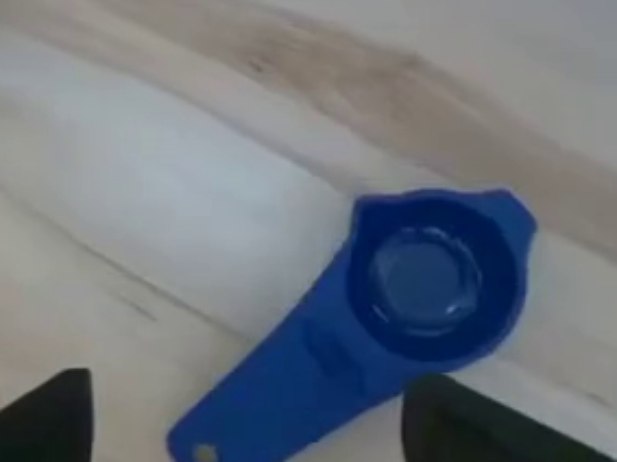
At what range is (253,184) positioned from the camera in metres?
0.246

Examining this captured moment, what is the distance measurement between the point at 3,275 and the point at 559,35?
0.672ft

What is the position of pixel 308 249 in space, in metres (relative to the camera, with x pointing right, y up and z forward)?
(-0.001, -0.007, 0.243)

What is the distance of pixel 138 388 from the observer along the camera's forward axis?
23.7cm

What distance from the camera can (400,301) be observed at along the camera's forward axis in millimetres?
220

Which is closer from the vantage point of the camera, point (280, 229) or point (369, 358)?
point (369, 358)

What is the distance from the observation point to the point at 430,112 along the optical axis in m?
0.249

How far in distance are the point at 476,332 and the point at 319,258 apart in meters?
0.058

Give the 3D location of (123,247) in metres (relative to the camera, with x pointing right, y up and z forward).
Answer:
(-0.065, -0.006, 0.243)

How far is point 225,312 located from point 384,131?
81 millimetres

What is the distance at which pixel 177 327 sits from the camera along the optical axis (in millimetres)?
240

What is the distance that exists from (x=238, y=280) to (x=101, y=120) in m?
0.075

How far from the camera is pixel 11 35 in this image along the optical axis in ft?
0.824

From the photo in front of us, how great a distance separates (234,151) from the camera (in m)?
0.247

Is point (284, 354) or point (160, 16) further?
point (160, 16)

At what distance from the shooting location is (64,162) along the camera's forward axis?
0.246 metres

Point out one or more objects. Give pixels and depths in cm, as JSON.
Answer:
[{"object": "royal blue cup", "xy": [373, 332], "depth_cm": 21.2}]
